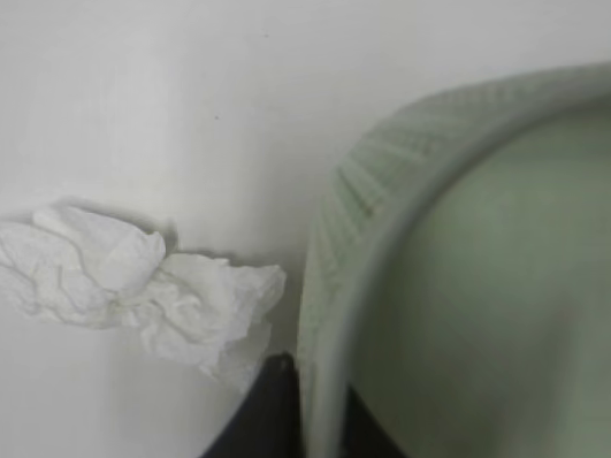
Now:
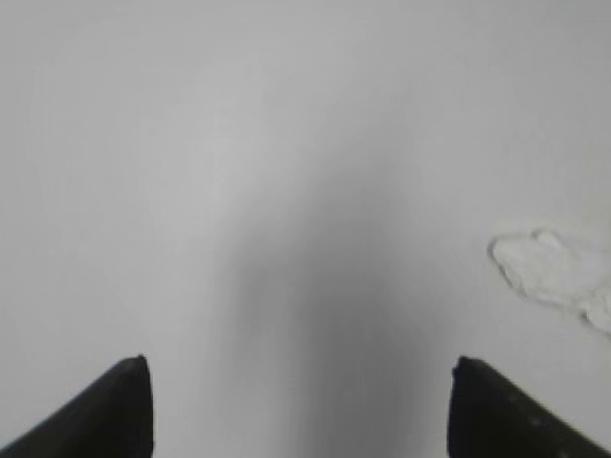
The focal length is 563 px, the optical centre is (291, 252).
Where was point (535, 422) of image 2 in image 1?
on the gripper
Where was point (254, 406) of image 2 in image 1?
out of view
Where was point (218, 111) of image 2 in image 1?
out of view
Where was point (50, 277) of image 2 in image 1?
out of view
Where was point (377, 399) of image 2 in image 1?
out of view
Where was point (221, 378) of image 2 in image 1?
out of view
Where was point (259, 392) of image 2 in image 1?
out of view
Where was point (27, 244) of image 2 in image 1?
out of view
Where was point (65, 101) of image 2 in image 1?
out of view
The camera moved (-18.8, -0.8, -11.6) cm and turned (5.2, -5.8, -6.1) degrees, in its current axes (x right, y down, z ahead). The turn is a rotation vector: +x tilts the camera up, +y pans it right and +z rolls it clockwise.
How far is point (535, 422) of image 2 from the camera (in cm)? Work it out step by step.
In image 1: it moves with the camera, so can't triangulate
Depth ≈ 9.0 cm
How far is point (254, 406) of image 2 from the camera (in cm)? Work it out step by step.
In image 1: out of view, so can't triangulate
Depth ≈ 32.1 cm
